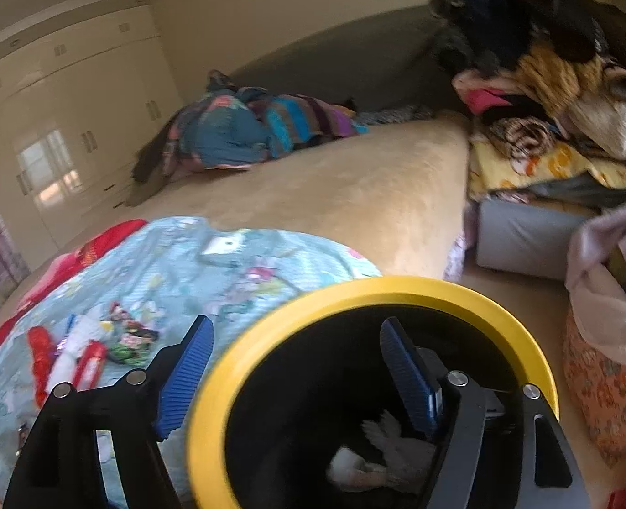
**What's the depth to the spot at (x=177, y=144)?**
1.32 m

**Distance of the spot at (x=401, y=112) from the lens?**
1.13 m

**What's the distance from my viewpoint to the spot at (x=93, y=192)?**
2.09 m

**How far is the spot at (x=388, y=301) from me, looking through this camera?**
0.26 m

